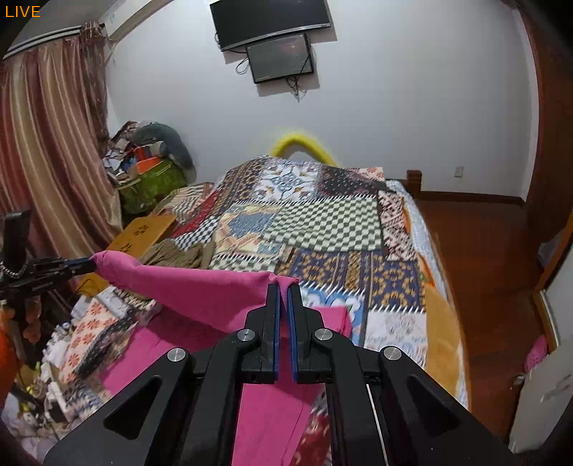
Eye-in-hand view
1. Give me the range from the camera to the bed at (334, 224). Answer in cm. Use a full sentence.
The camera sees the bed at (334, 224) at a depth of 53.2 cm.
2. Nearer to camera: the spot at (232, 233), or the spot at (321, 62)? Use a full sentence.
Comparing how far the spot at (232, 233) and the spot at (321, 62) are from the camera, the nearer is the spot at (232, 233).
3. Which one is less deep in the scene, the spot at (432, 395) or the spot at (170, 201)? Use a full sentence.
In this photo, of the spot at (432, 395) and the spot at (170, 201), the one closer to the camera is the spot at (432, 395).
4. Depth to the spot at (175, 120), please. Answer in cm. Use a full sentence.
The depth at the spot at (175, 120) is 150.6 cm.
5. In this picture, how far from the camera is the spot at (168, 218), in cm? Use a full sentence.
Measured from the camera, the spot at (168, 218) is 92.3 cm away.
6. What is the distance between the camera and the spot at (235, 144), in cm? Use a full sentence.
The spot at (235, 144) has a depth from the camera of 156.2 cm.
